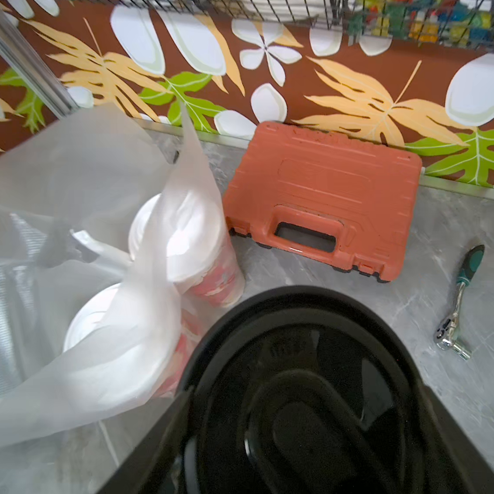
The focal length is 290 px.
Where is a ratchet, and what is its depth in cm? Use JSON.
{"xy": [458, 302], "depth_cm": 38.3}
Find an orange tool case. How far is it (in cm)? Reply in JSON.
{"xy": [321, 197], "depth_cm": 41.6}
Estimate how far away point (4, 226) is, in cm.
17.3
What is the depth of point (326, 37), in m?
0.372
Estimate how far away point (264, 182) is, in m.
0.434
